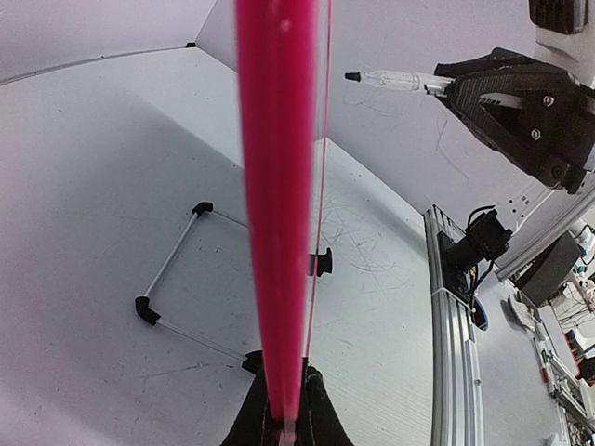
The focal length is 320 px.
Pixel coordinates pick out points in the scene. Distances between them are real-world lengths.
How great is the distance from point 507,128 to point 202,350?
0.274m

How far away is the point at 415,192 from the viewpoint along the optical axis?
0.744m

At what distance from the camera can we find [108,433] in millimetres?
156

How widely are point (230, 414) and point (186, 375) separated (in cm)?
4.7

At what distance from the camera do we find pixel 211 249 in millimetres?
322

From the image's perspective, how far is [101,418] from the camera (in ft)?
0.526

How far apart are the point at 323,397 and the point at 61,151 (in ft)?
1.176

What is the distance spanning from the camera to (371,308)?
15.51 inches

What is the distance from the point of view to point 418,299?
0.471 m

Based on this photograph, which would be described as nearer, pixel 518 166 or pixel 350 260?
pixel 518 166

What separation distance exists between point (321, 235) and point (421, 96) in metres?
0.433

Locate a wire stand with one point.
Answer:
[146,311]

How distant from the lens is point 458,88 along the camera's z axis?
129mm

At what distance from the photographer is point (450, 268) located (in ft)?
1.886

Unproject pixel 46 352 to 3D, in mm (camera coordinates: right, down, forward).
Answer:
(-174, 97, 166)

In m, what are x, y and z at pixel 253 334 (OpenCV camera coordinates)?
(-0.034, 0.109, 0.280)

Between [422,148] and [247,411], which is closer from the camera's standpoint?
[247,411]

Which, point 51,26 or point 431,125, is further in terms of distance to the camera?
point 431,125
